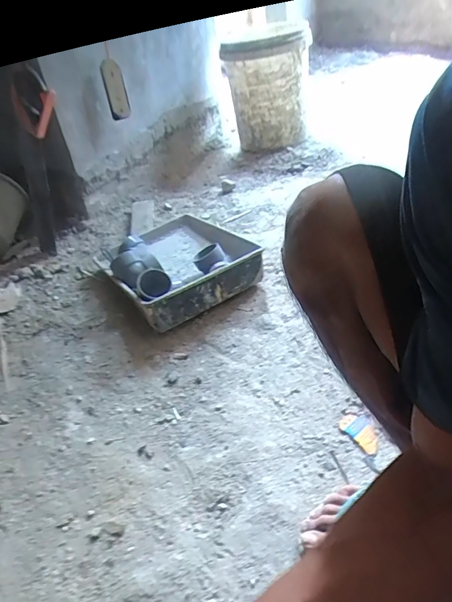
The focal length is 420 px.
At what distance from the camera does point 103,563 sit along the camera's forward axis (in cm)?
51.1

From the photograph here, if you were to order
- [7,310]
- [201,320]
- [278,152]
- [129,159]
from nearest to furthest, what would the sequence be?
[201,320] → [7,310] → [129,159] → [278,152]

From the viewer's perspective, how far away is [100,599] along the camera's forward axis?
48.2 centimetres

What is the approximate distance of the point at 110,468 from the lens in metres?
0.608

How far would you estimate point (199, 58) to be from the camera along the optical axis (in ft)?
5.598

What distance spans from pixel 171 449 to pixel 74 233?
29.43 inches

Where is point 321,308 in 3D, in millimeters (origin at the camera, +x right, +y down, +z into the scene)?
(81, 7, 354)

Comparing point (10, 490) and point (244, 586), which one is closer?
point (244, 586)

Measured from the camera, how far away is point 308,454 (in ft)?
1.977

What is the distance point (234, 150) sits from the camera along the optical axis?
1.690m

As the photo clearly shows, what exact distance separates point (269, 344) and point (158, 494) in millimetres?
317

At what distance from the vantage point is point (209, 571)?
0.492 meters

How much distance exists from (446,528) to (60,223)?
116.6 cm

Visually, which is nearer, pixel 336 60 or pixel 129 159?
pixel 129 159

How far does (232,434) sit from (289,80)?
1291 millimetres

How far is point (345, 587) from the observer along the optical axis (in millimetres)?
289

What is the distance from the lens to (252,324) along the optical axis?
809 millimetres

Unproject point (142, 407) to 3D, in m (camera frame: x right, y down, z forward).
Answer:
(-0.137, 0.174, 0.689)

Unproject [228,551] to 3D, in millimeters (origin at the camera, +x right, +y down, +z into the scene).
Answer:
(3, 304, 509)

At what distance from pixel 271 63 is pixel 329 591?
4.912ft

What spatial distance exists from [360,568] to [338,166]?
129.5 cm

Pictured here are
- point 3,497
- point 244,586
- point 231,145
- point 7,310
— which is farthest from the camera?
point 231,145

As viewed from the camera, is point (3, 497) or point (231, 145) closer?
point (3, 497)
